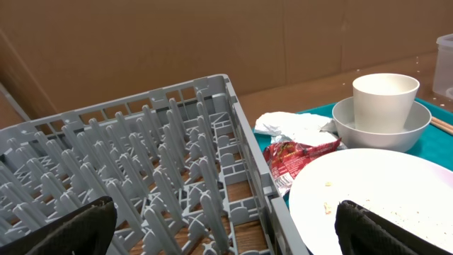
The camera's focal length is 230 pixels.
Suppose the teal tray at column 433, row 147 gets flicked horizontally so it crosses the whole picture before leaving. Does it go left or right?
Left.

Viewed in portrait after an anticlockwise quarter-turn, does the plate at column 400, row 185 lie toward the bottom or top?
Top.

